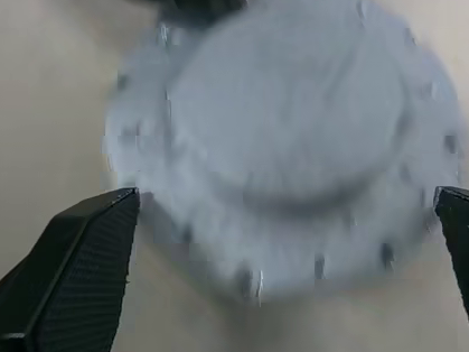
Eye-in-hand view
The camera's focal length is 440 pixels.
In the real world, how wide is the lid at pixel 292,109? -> ~82 millimetres
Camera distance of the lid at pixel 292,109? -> ~106 millimetres
